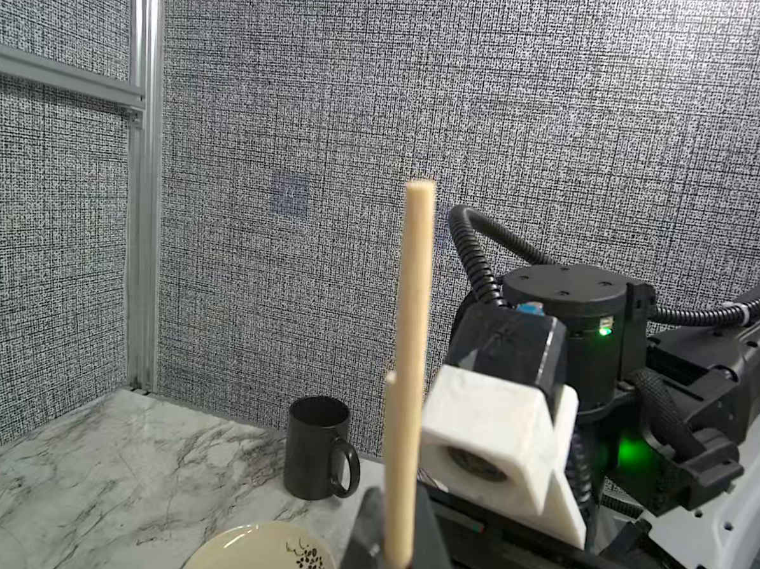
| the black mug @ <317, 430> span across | 8.3 cm |
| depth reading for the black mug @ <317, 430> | 51.0 cm |
